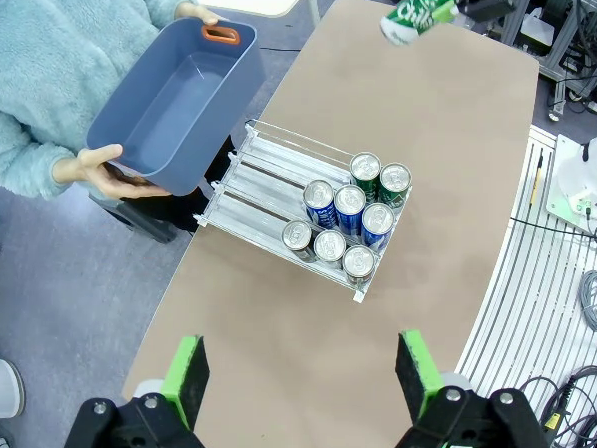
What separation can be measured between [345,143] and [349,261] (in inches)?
11.98

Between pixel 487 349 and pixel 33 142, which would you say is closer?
pixel 33 142

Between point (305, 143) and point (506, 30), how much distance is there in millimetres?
1517

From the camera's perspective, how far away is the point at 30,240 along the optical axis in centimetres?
190.2

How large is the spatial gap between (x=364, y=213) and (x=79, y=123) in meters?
0.522

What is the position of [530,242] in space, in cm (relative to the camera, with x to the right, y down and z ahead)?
(56.9, 4.4, 75.7)

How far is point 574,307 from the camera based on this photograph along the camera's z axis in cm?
69.2

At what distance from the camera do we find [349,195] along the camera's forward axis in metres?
0.575

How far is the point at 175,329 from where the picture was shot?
2.317 feet

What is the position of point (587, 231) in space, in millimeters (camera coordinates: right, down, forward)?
(751, 17, 722)

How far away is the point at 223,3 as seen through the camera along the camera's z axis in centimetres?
96.9

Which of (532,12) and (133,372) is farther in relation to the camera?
(532,12)

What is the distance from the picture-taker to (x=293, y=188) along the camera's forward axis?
742 mm

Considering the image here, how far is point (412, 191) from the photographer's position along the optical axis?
0.705 meters

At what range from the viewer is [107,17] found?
49.3 centimetres

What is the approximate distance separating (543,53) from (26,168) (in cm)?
226.1

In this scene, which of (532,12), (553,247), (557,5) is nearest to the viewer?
(553,247)

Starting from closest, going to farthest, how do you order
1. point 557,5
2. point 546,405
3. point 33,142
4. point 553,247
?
1. point 33,142
2. point 546,405
3. point 553,247
4. point 557,5

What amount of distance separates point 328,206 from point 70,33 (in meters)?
0.527

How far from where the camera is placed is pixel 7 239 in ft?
6.396

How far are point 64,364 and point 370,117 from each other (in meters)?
1.998

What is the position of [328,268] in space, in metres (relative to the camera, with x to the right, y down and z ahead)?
(0.057, 0.085, 0.681)
